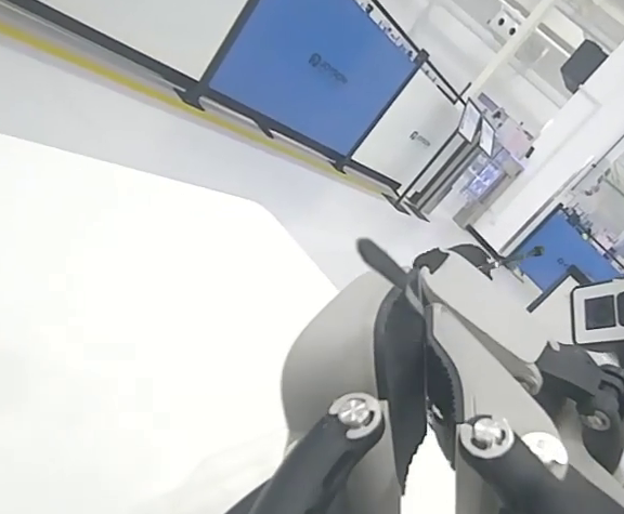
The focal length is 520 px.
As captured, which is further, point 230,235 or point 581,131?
point 581,131

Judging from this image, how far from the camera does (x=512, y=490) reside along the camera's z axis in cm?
7.2

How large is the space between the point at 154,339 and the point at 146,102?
7.816 ft

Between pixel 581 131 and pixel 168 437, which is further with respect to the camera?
pixel 581 131

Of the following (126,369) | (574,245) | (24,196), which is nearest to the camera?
(126,369)

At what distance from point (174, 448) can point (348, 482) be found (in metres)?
0.290

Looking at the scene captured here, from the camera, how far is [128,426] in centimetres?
34.0

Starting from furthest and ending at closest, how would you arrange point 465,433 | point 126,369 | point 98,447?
point 126,369
point 98,447
point 465,433

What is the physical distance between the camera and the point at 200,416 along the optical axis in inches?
14.95

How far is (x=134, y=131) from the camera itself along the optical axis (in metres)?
2.309

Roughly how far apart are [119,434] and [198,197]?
0.366 metres

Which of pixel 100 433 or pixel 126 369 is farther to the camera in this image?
pixel 126 369

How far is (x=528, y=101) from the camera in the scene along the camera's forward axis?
4433 mm

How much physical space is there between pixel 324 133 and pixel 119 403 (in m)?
3.274

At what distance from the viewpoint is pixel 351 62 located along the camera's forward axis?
10.275ft

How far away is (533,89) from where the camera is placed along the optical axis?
4410mm

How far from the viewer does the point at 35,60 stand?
2.213 metres

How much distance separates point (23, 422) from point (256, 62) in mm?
2784

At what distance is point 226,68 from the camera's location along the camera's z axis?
280.7cm

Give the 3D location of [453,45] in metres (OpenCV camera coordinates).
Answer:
(1.355, -2.008, 4.723)

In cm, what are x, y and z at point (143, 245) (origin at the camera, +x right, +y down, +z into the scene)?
(-15.2, -0.8, 50.7)

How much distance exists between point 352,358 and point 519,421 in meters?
0.038

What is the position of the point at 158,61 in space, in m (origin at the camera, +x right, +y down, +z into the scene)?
(-0.686, -0.905, 2.616)
